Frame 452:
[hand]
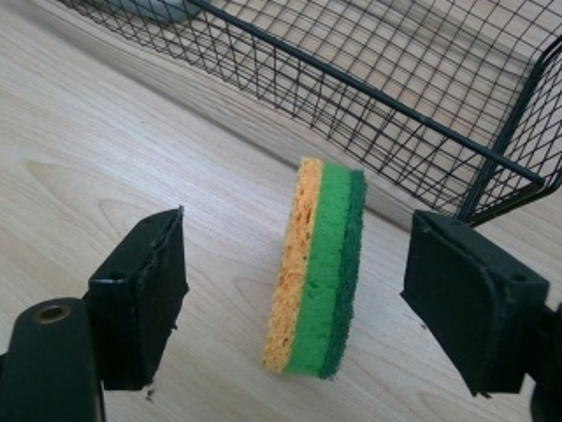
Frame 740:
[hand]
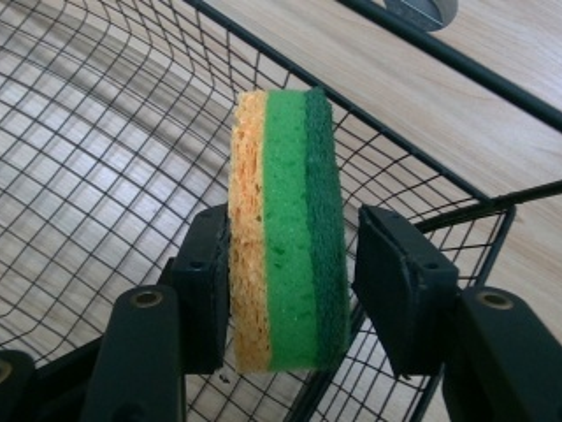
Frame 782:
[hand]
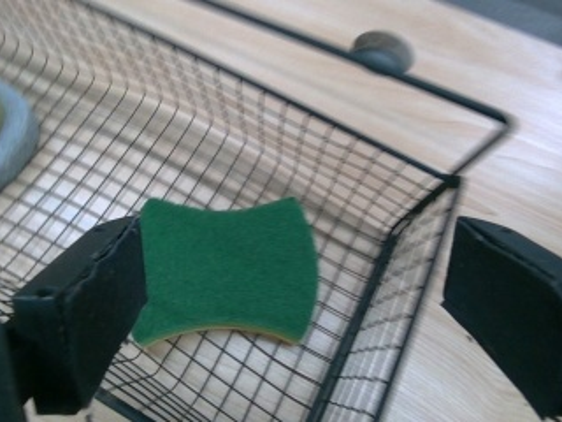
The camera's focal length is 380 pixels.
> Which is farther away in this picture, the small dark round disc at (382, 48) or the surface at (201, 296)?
the small dark round disc at (382, 48)
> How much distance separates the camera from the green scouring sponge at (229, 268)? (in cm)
20.8cm
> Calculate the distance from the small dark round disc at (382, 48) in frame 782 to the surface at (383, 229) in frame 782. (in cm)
16.2cm
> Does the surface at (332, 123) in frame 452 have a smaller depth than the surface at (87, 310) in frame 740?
no
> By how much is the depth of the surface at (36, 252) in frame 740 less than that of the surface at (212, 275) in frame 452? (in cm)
4.9cm
